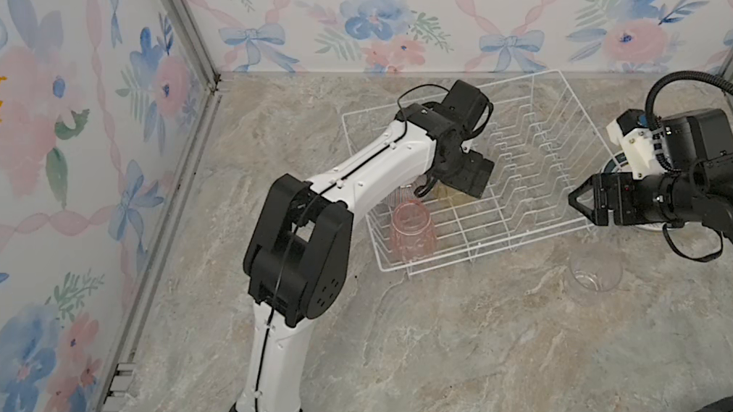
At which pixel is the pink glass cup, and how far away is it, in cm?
(413, 236), 87.1 cm
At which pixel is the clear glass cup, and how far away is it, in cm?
(593, 277), 92.5 cm
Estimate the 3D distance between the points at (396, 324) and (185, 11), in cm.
75.2
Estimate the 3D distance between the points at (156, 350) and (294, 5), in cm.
68.2
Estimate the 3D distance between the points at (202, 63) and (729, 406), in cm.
114.6
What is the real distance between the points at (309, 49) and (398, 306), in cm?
60.9
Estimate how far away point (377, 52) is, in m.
1.22
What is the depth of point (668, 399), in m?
0.81
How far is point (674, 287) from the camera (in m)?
0.92
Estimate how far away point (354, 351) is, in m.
0.86
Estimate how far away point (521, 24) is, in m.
1.16
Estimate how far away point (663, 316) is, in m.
0.89
